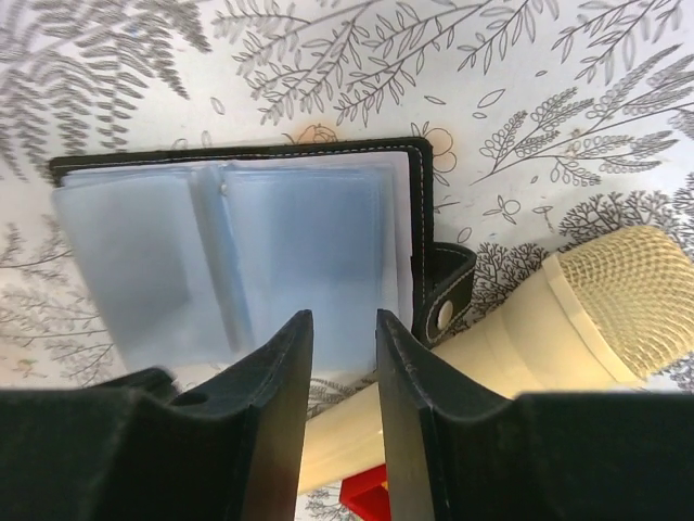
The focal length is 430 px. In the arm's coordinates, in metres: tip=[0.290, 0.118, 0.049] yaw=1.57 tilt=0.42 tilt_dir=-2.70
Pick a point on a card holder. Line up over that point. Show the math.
Card holder: at (427, 276)
Spot straight below the gripper: (356, 282)
Offset right in the image: about 0.029 m
Offset up in the image: about 0.005 m
Image right, in the arm's axes = (cos(yaw), sin(yaw)) = (cos(1.57), sin(1.57)) = (0.001, 1.000)
Image up, in the arm's axes = (-sin(yaw), cos(yaw)) = (-1.000, 0.001)
Move = offset right * image right + offset up * image up = 0.029 * (0.001, 1.000) + 0.005 * (-1.000, 0.001) = (-0.005, 0.029) m
New position = tip + move = (0.290, 0.118) + (-0.005, 0.029) = (0.285, 0.147) m
Distance to move = sqrt((-0.005)^2 + 0.029^2) = 0.029 m
Lined up already (within 0.02 m)? 0.029 >= 0.02, so no
